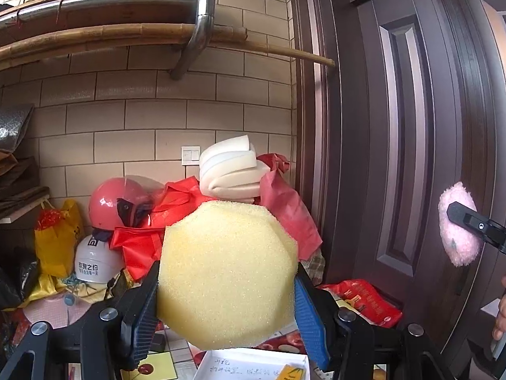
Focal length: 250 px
What depth does the camera see the yellow sponge at? -> 3.8 in
Give your best guess for how wide the yellow sponge is. -> 2.2 in
How much distance lies between the yellow sponge located at x=228, y=263 and the white tray located at x=224, y=370, point to point? -> 22.2 in
